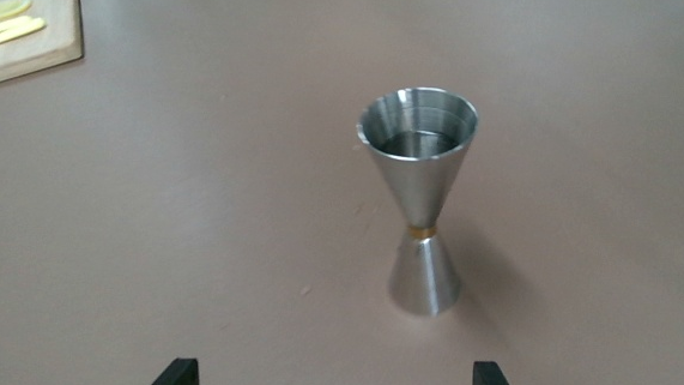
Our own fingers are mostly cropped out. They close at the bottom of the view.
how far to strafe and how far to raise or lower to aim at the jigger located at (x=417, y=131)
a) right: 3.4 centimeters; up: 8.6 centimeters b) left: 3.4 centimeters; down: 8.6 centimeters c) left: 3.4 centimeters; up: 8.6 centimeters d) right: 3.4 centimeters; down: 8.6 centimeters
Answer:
a)
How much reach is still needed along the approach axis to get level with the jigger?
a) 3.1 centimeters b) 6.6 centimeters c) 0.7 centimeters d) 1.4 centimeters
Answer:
b)
